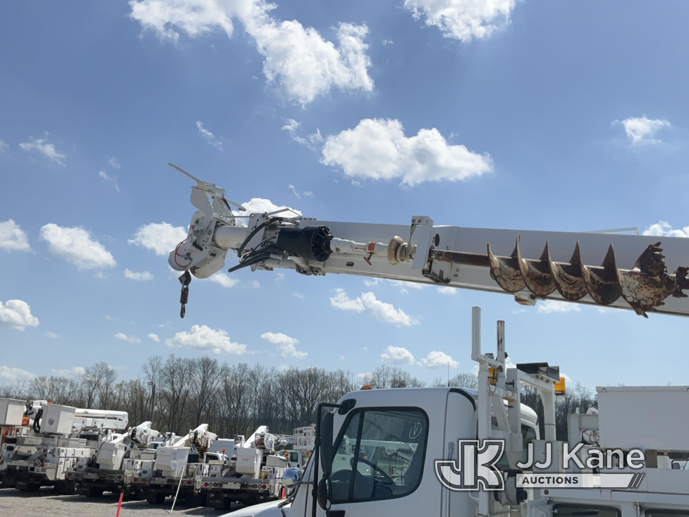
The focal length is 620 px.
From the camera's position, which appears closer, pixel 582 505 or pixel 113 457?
pixel 582 505

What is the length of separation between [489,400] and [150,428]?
2353cm

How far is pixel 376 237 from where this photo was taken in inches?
263

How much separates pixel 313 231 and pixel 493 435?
3.22 metres

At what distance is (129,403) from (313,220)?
3104 inches

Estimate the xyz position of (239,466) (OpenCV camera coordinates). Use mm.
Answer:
(-3351, 6674, 19719)

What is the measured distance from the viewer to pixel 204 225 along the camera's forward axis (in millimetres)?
8047

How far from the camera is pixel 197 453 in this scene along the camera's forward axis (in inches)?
904

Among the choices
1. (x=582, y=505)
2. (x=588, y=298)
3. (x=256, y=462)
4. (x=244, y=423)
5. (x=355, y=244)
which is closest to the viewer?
(x=582, y=505)

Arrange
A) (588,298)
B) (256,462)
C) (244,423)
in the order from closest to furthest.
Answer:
1. (588,298)
2. (256,462)
3. (244,423)

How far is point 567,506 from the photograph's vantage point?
3.97m

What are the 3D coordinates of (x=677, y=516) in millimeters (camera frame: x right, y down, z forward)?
(1982, 1535, 3658)

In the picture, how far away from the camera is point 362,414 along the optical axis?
470cm

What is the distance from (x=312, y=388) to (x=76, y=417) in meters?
43.8

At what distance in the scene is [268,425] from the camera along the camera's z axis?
76.4 metres

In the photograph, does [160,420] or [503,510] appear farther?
[160,420]

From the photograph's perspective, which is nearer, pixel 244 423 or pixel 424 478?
pixel 424 478

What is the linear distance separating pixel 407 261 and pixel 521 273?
4.52ft

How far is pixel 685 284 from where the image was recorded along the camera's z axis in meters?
4.42

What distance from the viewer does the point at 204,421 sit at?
7525 centimetres

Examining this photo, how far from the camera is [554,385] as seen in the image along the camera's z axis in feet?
19.3

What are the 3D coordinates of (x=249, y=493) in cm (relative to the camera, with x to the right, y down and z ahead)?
(-298, 738, 1938)

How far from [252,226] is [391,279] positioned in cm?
202
